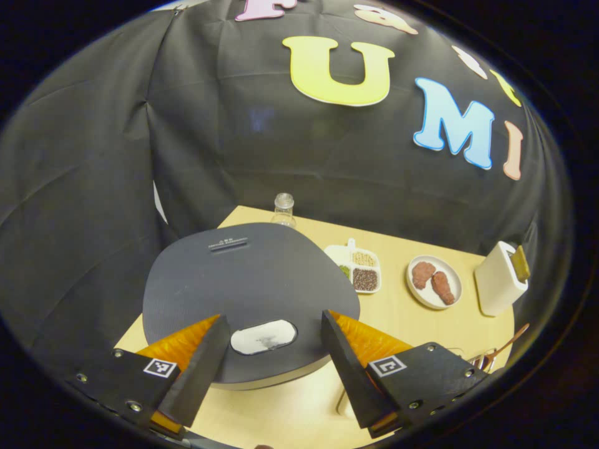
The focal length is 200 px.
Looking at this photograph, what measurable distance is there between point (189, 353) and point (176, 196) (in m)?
0.855

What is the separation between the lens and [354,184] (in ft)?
2.116

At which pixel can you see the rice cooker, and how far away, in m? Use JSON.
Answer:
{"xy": [249, 293], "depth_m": 0.205}

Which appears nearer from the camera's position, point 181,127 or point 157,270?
point 157,270

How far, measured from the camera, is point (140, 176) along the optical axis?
1.874 ft

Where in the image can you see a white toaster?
[498,279]

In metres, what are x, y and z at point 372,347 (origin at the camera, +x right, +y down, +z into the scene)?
(0.046, 0.081, 0.092)

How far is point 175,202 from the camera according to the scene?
773 mm

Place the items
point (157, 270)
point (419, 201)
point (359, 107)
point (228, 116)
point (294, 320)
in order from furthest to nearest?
point (419, 201) → point (228, 116) → point (359, 107) → point (157, 270) → point (294, 320)

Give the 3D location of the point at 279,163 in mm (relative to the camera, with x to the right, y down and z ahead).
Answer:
(-64, -232, 639)

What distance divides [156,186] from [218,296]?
2.557 ft

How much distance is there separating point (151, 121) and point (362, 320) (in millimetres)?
1035

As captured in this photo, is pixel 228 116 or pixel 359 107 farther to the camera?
pixel 228 116

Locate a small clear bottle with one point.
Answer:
(284,209)

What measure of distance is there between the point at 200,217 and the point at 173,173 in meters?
0.259

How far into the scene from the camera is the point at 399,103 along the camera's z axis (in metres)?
0.455

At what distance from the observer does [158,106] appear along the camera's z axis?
0.502 m

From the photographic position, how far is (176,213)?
2.659 feet

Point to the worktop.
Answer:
[455, 324]

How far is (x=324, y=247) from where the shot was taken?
610 millimetres

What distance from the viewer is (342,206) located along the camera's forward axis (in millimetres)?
697
